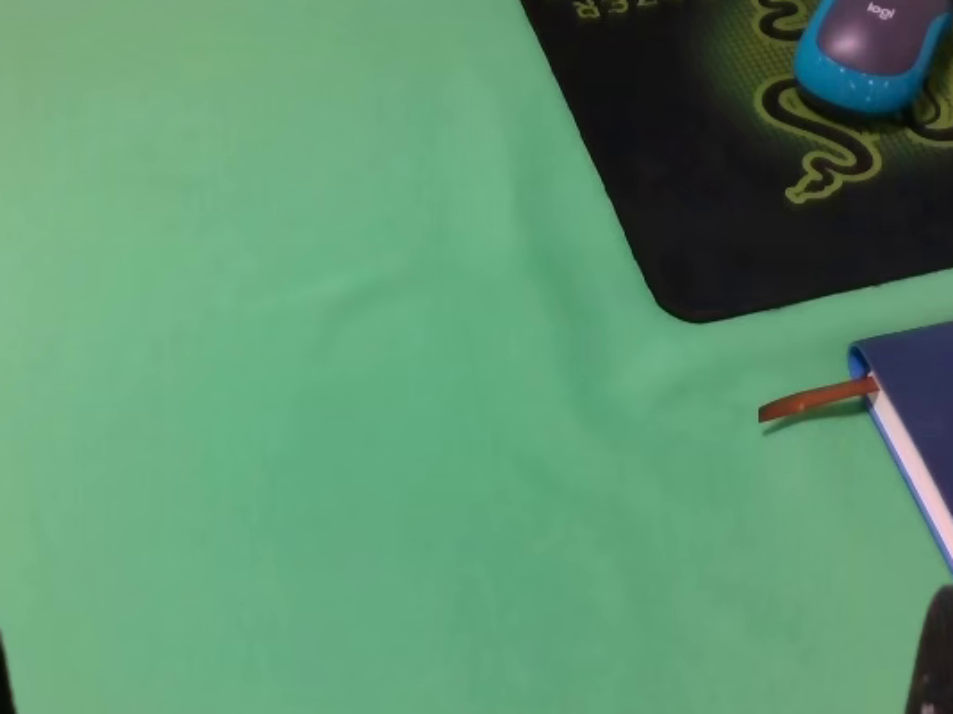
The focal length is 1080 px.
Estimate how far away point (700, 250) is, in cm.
45.3
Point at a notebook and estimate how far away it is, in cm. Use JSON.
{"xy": [918, 375], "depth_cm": 40.4}
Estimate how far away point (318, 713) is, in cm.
35.2
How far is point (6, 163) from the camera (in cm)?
48.5
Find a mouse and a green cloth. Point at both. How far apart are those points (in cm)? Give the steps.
Mouse: at (862, 59), depth ≈ 46.7 cm
Green cloth: at (268, 381), depth ≈ 42.1 cm
Difference across the image ≈ 28.4 cm
Depth difference = 46.7 - 42.1 = 4.6 cm
Distance = √(difference across the image² + depth difference²) = √(28.4² + 4.6²) = 28.8 cm
